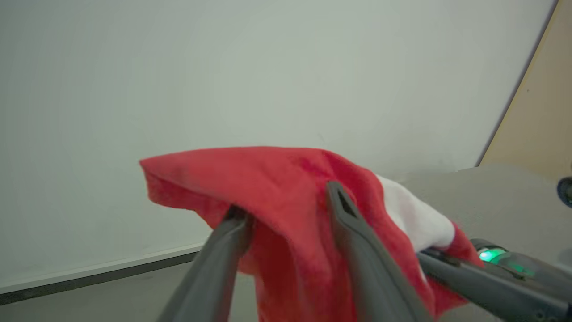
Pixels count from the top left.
Operator: Camera distance of the point at (159, 216)?
Robot: Approximately 608 mm
Operator: From where the camera sits, does the point at (338, 22) lie nearer than the point at (416, 46)?
Robot: Yes
Operator: Along the optical axis, what's the offset from the point at (395, 122) to the point at (485, 99)?
Robot: Approximately 287 mm
Operator: Under 1000 mm from the camera, the point at (418, 192)?
Robot: Yes
Operator: How far is the point at (188, 235) from me, looking through this camera?
Robot: Approximately 680 mm
Operator: The point at (338, 22) to the point at (188, 235), how far?
Robot: Approximately 782 mm
Operator: What is the distance between the point at (159, 216) and the point at (485, 99), measured point to point?
Robot: Approximately 1708 mm
